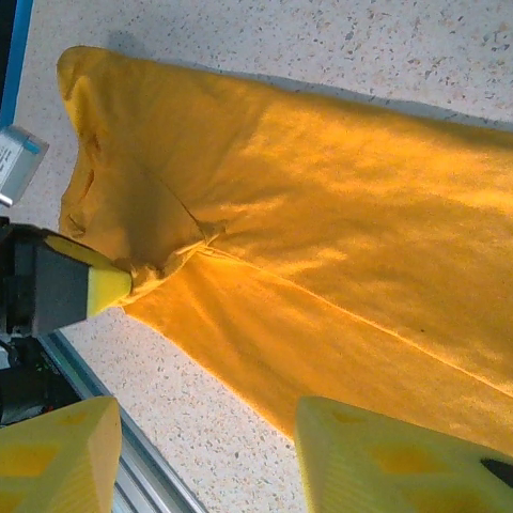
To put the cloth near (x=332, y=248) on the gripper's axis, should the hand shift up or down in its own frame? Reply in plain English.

To aim directly at the cloth near (x=332, y=248), the end effector must shift, in its own frame, down.

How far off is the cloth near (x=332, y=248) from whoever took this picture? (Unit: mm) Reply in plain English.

The cloth sits about 251mm away.

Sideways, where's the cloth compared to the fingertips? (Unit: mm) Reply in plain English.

77mm to the right to line up with the cloth.

